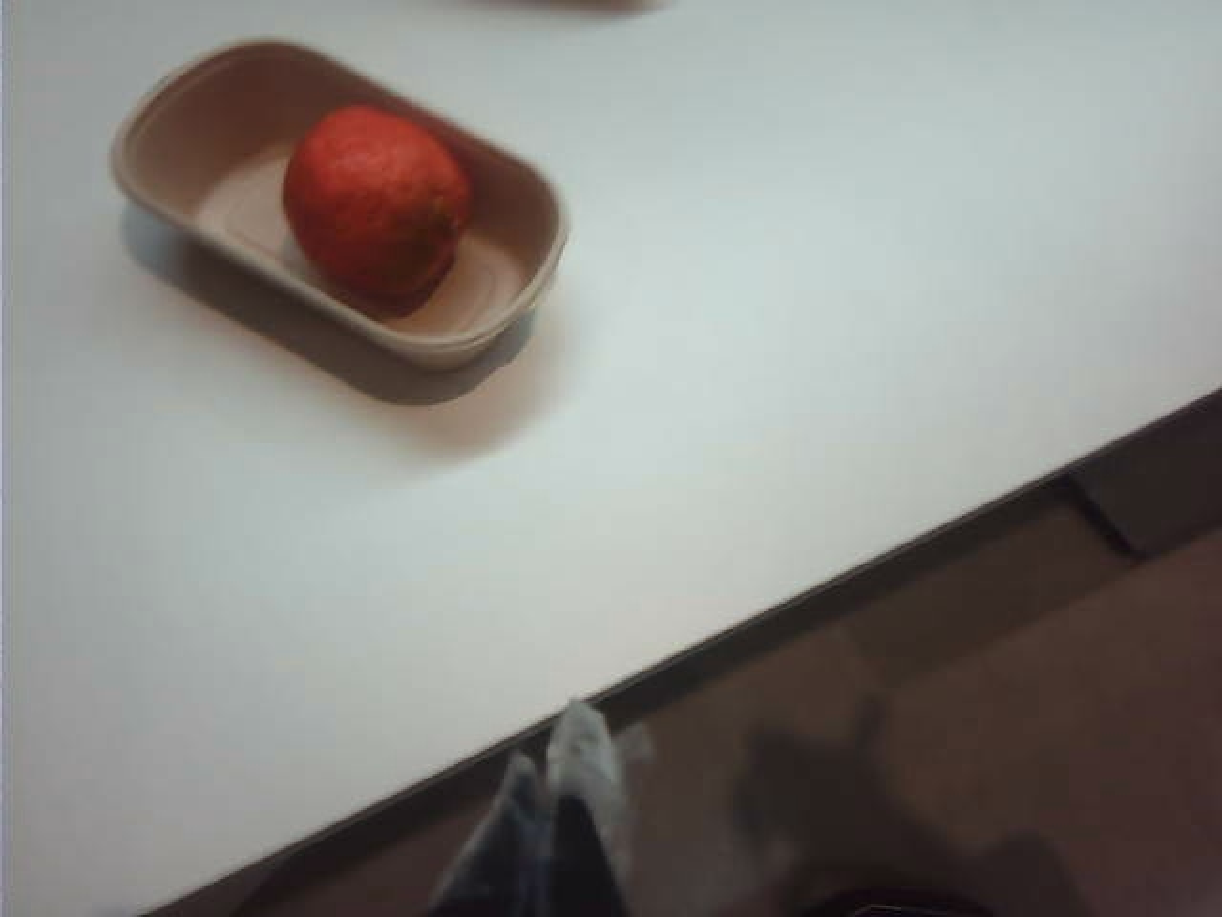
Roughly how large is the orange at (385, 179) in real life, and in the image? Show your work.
True span ≈ 7.2 cm
Opposite edges: (336, 279), (414, 123)
Span in the image = sqrt((414 - 336)^2 + (279 - 123)^2) = 174 px
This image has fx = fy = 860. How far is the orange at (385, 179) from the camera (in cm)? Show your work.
Depth = focal length * true span / span in the image = 860 * 7.2 / 174 = 35.6 cm
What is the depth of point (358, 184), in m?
0.343
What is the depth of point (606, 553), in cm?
36.3
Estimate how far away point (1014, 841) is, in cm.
104.1
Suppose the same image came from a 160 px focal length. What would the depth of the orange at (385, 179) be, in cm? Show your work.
Depth = focal length * true span / span in the image = 160 * 7.2 / 174 = 6.6 cm
